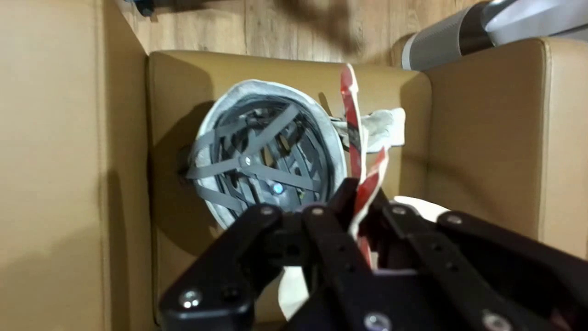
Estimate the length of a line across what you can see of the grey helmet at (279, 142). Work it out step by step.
Physical span ≈ 21.0 cm
Opposite edges: (189, 166), (334, 129)
Span in pixels = sqrt((334 - 189)^2 + (166 - 129)^2) = 150 px
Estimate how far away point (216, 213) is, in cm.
46.5
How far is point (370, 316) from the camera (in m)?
0.071
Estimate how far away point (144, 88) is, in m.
0.554
